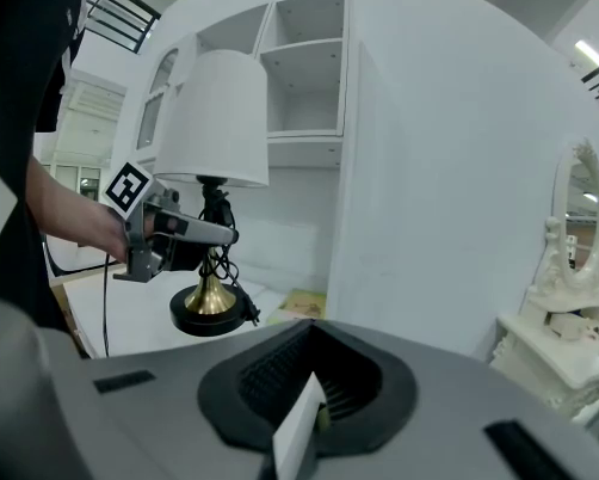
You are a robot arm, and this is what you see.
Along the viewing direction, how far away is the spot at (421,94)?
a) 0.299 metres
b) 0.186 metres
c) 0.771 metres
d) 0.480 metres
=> d)
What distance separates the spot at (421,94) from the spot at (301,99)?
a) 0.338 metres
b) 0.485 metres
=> b)
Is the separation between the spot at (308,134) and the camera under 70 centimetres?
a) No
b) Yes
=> b)
